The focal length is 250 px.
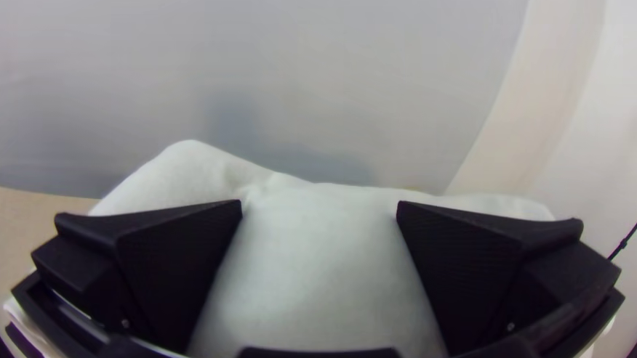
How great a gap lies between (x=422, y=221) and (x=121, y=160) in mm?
387

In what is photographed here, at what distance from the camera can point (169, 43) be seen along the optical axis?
0.213m

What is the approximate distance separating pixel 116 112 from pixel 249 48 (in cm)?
19.9

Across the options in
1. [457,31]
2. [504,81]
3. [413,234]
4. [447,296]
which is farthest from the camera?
[504,81]

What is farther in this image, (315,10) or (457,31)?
(457,31)

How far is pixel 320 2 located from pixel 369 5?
64 millimetres

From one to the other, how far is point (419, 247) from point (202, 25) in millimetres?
282

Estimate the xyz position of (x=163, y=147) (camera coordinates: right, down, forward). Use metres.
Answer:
(-0.216, -0.037, 0.298)

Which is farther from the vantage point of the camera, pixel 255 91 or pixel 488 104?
pixel 488 104

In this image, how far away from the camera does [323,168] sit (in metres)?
0.416

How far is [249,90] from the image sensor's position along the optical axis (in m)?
0.286

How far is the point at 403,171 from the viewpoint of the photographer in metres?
0.492

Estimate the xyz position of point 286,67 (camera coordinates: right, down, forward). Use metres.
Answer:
(-0.040, -0.134, 0.280)

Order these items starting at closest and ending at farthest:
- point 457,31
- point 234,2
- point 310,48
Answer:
point 234,2, point 310,48, point 457,31

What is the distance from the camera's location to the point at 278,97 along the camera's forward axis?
1.001 feet

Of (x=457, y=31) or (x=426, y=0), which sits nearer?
(x=426, y=0)

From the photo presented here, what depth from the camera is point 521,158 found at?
2.293 feet

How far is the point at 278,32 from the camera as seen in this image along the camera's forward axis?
0.245m

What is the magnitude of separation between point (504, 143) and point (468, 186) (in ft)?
0.552

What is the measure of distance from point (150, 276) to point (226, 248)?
1.70 inches

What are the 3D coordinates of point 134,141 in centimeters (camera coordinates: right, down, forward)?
(-25.6, -4.1, 27.6)

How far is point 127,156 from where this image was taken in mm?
286

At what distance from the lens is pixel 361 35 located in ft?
0.901
